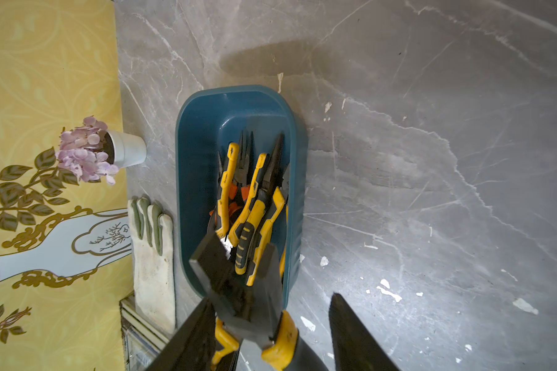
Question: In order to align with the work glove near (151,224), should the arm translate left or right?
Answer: left

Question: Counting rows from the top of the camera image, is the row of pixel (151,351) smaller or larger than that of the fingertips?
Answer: larger

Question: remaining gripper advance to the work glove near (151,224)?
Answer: 27.9 cm

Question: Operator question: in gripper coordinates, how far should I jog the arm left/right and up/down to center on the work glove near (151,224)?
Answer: 23.7 cm to the left, then 16.4 cm down

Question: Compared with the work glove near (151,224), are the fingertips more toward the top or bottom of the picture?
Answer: bottom

